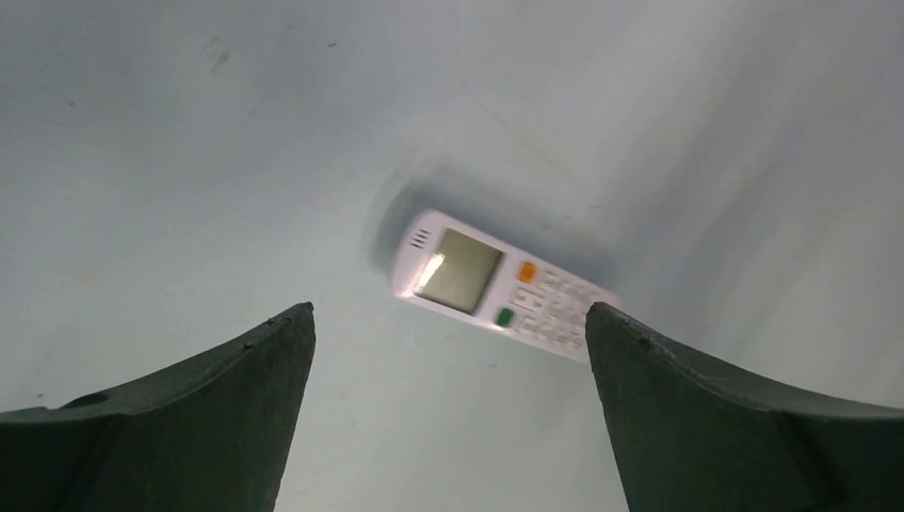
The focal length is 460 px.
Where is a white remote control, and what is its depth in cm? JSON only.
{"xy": [463, 274], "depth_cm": 22.7}
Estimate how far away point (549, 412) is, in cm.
30.2
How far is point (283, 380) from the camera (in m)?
0.121
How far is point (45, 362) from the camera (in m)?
0.184
